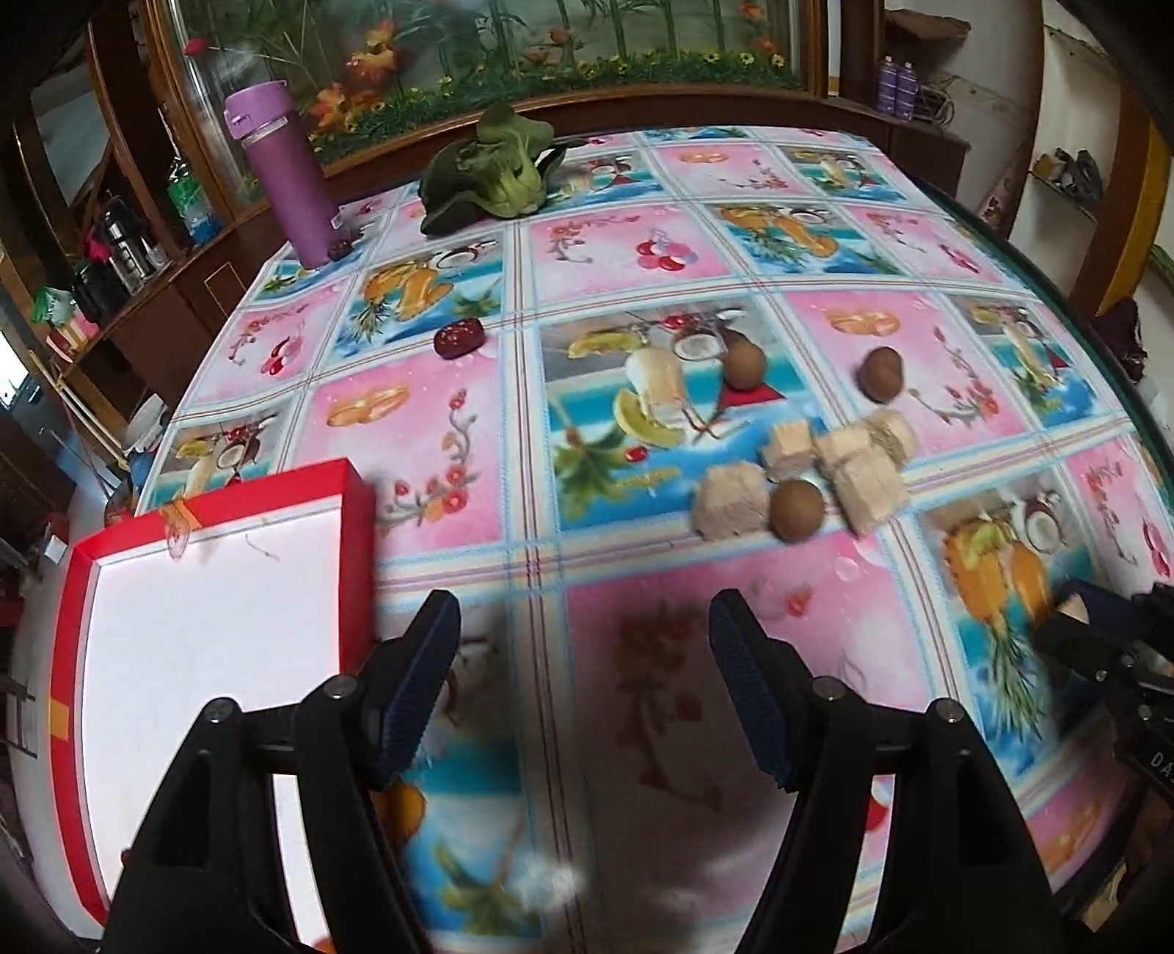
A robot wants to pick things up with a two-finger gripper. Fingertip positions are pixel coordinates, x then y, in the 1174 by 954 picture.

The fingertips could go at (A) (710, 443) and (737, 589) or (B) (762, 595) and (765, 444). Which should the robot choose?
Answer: A

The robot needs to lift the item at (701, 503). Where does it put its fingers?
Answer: [[729, 457], [739, 572]]

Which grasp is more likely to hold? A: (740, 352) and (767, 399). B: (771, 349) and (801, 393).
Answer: A

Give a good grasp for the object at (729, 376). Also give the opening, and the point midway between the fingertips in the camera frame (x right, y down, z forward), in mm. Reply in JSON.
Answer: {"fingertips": [[674, 376], [807, 376]], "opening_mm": 64, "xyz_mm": [73, -49, 192]}

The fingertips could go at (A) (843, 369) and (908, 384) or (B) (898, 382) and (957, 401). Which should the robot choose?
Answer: A

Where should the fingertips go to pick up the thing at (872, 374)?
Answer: [[839, 363], [916, 408]]

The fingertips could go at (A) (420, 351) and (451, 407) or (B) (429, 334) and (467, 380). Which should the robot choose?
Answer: B

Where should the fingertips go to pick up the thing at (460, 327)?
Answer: [[423, 368], [500, 325]]

